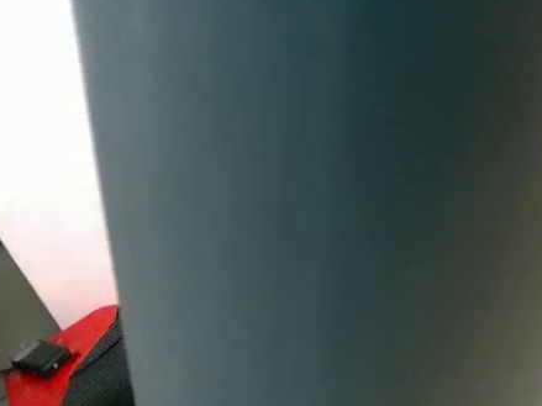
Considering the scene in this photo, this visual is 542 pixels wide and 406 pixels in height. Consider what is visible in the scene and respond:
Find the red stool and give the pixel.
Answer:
[35,405]

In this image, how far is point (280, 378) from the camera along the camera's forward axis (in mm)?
57

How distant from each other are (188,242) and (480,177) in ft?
0.101

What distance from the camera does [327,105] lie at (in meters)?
0.048

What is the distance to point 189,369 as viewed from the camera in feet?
0.198

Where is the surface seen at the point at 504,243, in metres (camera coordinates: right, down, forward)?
(0.024, 0.004, 0.052)

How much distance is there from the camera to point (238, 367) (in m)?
0.058

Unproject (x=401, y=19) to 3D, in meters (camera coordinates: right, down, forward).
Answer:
(0.012, -0.017, 0.046)

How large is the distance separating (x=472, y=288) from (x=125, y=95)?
4.2 cm

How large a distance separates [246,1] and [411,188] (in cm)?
2.4

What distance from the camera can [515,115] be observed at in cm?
4.9

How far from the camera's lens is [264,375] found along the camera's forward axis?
0.188ft

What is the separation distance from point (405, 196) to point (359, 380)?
0.072 ft

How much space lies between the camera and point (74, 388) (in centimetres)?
7.0

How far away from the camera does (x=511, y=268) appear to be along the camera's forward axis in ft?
0.174
